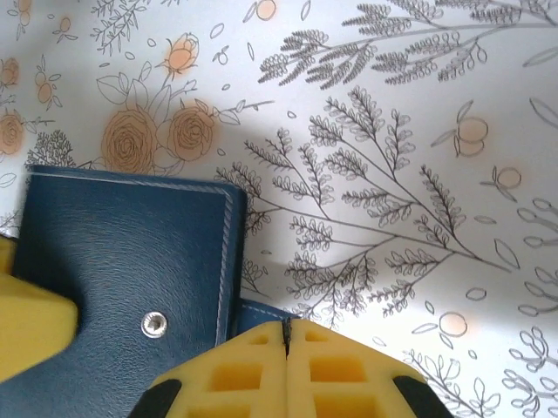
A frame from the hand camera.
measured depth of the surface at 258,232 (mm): 152
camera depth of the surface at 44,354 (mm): 106
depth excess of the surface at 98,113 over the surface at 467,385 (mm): 69
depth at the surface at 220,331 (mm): 110
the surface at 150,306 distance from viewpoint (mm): 113
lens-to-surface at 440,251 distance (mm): 123
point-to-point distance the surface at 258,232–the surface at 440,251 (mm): 74
